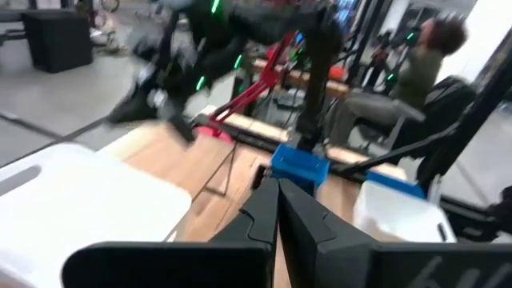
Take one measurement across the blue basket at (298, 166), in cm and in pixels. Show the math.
True size ≈ 15.7 cm
Edges: (271, 159), (326, 179)
Size in pixels = sqrt((326 - 271)^2 + (179 - 159)^2) = 59 px
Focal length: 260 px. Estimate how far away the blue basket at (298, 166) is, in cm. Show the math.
Distance = focal length * true size / size in pixels = 260 * 15.7 / 59 = 69.2 cm
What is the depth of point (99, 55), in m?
3.679
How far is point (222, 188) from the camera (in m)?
0.665
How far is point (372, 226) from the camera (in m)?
0.578
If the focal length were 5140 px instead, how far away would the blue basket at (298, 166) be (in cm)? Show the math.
Distance = focal length * true size / size in pixels = 5140 * 15.7 / 59 = 1367.8 cm
